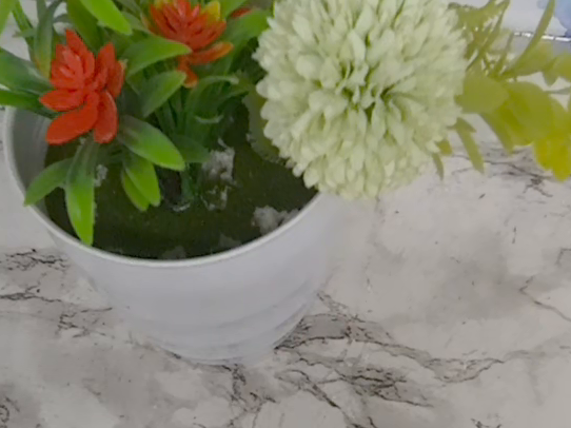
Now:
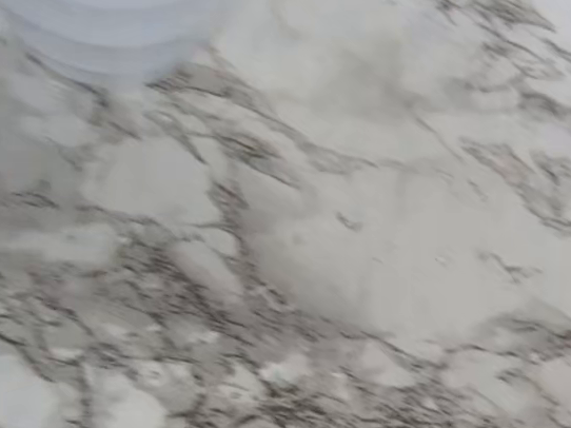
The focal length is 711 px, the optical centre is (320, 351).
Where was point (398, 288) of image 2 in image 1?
out of view
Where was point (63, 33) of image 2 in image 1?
[194, 341]
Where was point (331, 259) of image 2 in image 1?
out of view
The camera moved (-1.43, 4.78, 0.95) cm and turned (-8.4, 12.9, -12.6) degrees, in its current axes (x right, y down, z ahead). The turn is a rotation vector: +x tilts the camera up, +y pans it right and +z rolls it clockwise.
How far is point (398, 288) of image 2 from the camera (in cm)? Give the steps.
Same point in image 1: out of view, so can't triangulate
Depth by eye ≈ 32.9 cm
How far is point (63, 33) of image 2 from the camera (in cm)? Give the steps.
Same point in image 1: (194, 341)
Lens distortion: small, but non-square pixels can throw off triangulation
Depth by eye ≈ 27.2 cm
